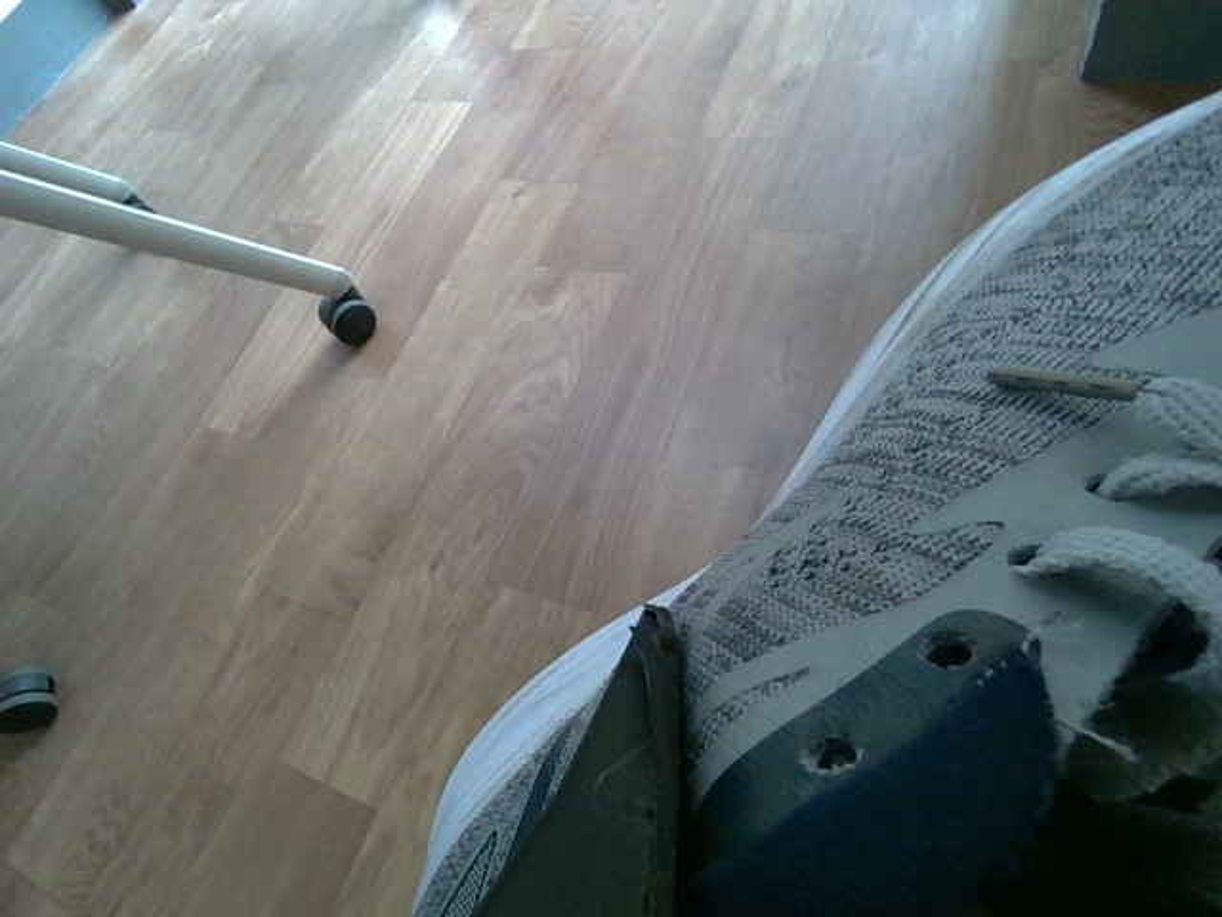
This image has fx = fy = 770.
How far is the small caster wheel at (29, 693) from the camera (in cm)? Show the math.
Actual size ≈ 5.8 cm
Edges: (29, 667), (29, 730)
Size in the image = 730 − 667 = 63 px
Distance from the camera = focal length × actual size / size in the image = 770 × 5.8 / 63 = 70.9 cm
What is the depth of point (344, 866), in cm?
56.0
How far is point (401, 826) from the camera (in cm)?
56.2
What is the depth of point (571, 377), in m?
0.718
